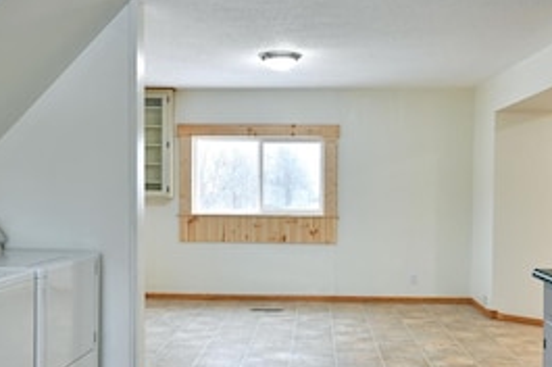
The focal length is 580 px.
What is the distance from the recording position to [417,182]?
6231 mm

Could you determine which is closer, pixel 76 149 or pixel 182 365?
pixel 76 149

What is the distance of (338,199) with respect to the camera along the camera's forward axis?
627 cm

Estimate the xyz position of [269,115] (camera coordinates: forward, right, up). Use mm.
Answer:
(6333, -66, 729)

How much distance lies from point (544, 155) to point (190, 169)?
3589 millimetres

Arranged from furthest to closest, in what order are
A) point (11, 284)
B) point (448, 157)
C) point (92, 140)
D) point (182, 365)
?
point (448, 157) > point (182, 365) > point (92, 140) > point (11, 284)

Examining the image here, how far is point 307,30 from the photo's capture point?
12.7 feet

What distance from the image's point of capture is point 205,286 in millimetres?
6411

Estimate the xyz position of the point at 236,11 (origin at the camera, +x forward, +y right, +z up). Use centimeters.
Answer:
(348, -23, 102)

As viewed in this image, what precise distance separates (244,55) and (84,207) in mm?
1976

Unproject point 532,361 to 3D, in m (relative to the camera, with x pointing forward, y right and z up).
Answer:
(4.14, 1.88, -1.31)

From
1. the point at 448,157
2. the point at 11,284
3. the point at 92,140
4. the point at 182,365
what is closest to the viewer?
the point at 11,284

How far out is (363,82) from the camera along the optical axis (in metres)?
5.76

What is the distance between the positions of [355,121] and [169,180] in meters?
2.11

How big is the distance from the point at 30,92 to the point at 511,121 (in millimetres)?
4205

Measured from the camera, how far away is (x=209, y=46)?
14.3 feet

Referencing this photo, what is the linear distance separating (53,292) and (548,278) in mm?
2222

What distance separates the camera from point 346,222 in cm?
627

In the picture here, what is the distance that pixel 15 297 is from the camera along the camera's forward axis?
7.66 ft

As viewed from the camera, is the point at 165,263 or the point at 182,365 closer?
the point at 182,365

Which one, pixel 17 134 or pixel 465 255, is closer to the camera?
pixel 17 134

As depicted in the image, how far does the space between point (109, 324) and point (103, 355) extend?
18 cm

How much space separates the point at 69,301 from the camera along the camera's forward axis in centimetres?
281
